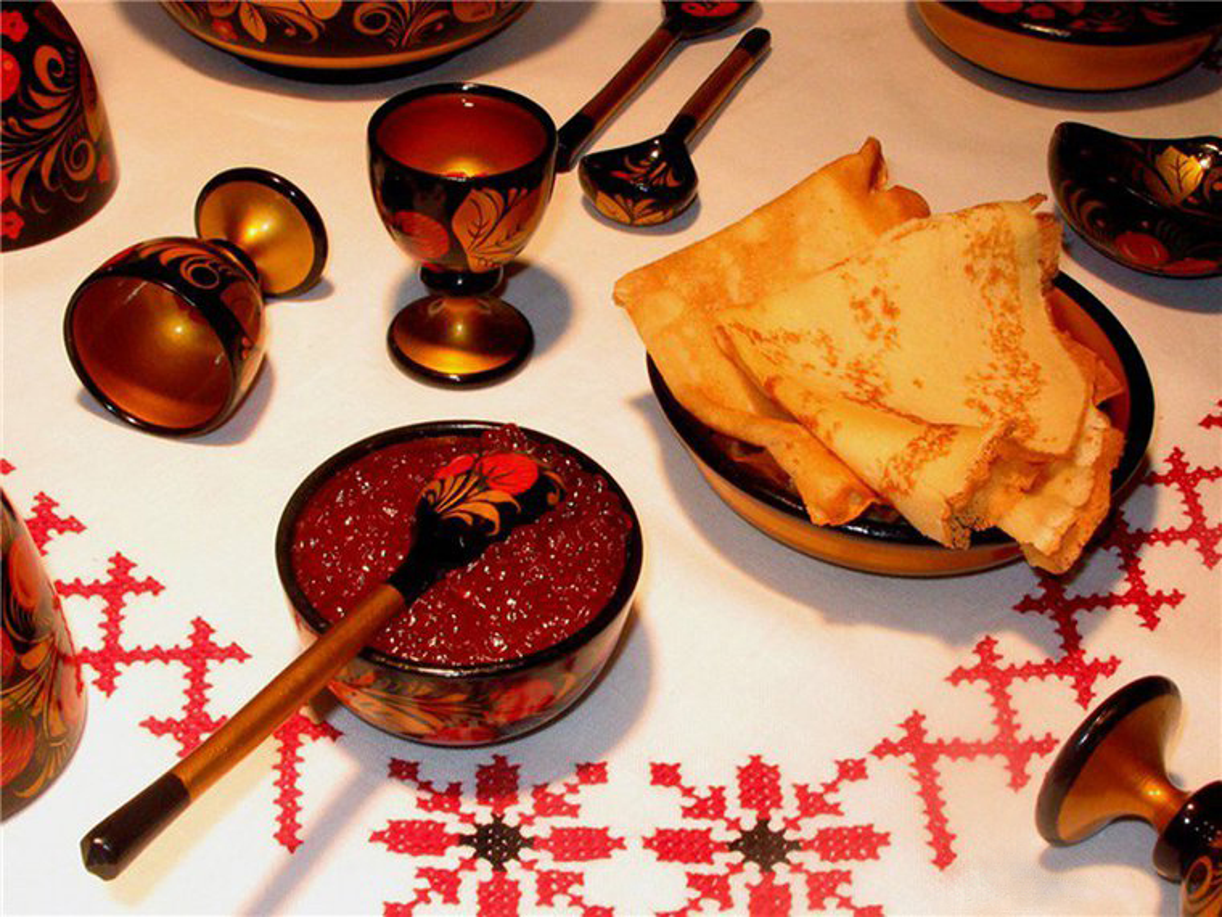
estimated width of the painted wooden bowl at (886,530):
12.5 cm
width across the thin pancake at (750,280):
10.1 cm
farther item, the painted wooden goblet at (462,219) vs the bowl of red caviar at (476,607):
the painted wooden goblet
